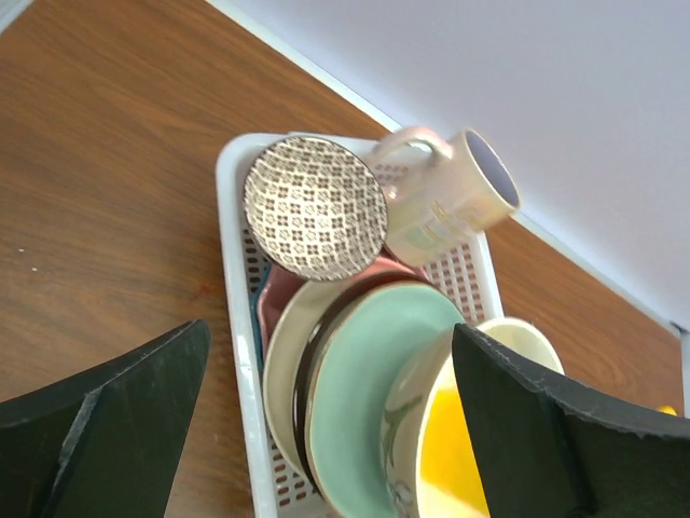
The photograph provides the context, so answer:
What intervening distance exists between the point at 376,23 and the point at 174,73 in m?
0.22

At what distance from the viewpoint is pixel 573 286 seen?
0.67 m

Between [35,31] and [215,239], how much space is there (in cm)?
22.7

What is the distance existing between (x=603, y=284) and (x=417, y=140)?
555 millimetres

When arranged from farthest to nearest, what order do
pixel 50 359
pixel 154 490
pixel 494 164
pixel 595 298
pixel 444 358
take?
1. pixel 595 298
2. pixel 494 164
3. pixel 50 359
4. pixel 444 358
5. pixel 154 490

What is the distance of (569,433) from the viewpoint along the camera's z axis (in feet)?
0.23

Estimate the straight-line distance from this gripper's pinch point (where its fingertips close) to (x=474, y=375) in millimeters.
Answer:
52

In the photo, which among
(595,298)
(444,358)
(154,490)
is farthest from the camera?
(595,298)

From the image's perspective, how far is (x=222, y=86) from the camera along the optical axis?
0.43 meters

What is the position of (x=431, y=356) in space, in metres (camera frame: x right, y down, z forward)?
(0.055, 0.065, 0.290)

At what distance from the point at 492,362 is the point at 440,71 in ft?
1.51

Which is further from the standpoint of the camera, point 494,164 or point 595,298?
point 595,298

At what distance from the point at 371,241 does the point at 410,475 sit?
6.70 inches

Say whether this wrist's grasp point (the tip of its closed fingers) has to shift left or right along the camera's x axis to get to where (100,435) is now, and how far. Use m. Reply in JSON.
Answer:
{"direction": "left", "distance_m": 0.042}

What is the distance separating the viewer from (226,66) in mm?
441

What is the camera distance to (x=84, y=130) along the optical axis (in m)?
0.36

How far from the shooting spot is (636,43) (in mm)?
406

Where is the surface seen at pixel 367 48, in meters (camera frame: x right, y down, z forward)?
(0.018, -0.250, 0.487)

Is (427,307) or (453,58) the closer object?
(427,307)

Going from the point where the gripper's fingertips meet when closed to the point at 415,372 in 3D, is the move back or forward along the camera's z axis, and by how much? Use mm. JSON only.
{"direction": "forward", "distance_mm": 144}

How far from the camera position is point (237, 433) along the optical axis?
363 millimetres

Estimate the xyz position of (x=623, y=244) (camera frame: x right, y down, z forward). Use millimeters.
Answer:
(441, -29, 676)

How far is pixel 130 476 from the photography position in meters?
0.10

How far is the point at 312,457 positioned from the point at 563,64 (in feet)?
1.49

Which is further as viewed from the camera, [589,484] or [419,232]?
[419,232]

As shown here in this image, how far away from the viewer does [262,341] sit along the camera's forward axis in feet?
1.13

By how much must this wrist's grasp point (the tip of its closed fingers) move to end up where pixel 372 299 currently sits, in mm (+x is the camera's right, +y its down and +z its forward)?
(24, 4, 180)
